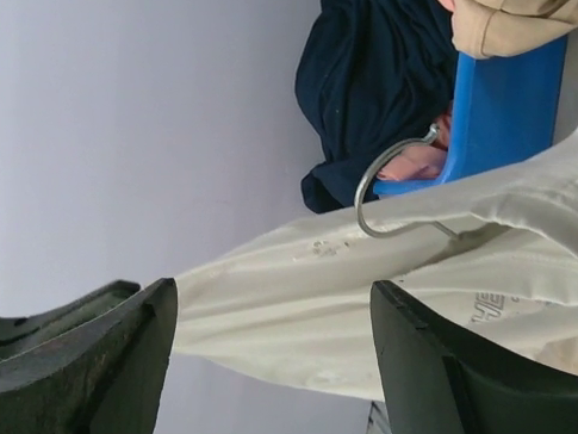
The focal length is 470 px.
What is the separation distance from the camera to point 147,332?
11.5 cm

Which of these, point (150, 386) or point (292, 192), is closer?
point (150, 386)

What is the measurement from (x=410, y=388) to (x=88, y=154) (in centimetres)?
63.3

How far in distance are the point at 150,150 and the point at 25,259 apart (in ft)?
0.757

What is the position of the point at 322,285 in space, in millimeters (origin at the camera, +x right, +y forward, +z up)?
(17, 240, -35)

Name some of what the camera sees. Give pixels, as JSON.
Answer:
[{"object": "hanger", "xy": [360, 202]}]

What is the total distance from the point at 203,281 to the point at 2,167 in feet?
1.696

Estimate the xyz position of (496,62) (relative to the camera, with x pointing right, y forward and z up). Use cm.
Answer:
(18.4, 41.6, 13.7)

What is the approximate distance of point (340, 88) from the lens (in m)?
0.594

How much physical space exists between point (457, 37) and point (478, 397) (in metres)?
0.396

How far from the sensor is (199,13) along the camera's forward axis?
654mm

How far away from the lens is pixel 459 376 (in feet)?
0.264

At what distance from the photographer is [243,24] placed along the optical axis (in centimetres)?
66.9

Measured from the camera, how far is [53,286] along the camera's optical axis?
0.660 m

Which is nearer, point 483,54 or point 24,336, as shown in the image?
point 24,336

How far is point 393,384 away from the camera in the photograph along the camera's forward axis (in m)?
0.122

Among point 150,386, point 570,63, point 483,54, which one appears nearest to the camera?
point 150,386

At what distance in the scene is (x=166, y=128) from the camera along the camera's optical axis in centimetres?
66.6
